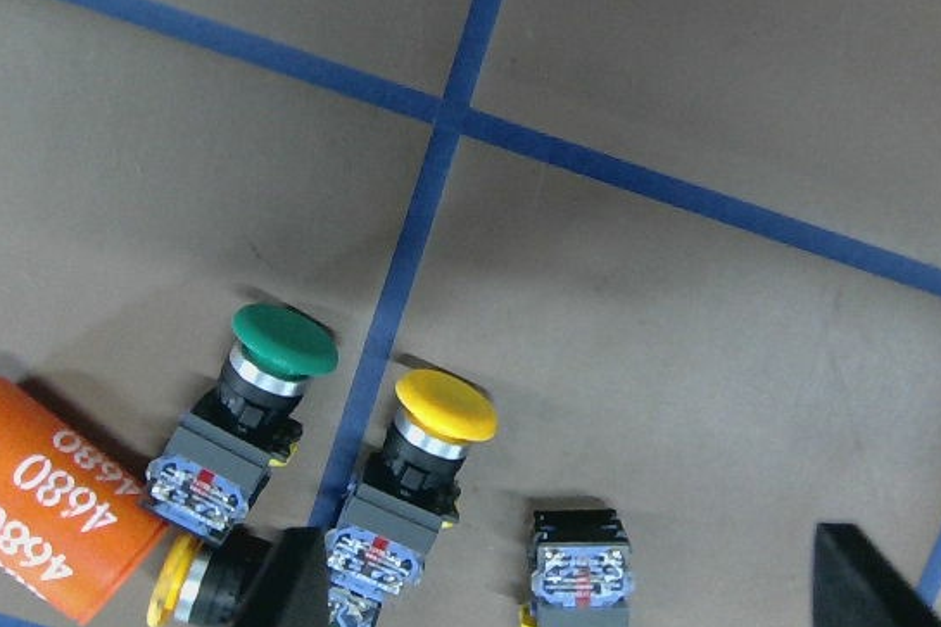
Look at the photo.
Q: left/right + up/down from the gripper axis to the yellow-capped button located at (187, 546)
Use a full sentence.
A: The in-plane displacement from the gripper axis to the yellow-capped button located at (187, 546) amounts to 12.5 cm left and 5.8 cm down.
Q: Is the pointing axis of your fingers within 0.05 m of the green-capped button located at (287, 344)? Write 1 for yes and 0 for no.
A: 0
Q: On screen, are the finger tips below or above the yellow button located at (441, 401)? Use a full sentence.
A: The finger tips appear below the yellow button located at (441, 401) in the picture.
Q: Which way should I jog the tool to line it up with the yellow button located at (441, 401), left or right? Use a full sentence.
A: In this image, the yellow button located at (441, 401) sits on the gripper's left.
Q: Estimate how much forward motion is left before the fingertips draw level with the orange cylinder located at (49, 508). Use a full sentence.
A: Measured along the approach axis, the fingertips are short of the orange cylinder located at (49, 508) by 9.7 cm.
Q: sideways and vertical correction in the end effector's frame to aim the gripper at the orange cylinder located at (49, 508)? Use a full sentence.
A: To line the gripper up with the orange cylinder located at (49, 508) in its own frame, it should move 16.4 cm left and 3.8 cm down.
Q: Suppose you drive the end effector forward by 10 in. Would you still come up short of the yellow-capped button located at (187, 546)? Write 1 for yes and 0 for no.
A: 0
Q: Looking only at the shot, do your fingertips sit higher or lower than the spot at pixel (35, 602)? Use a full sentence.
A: In the shot, the fingertips appear higher than the spot at pixel (35, 602).
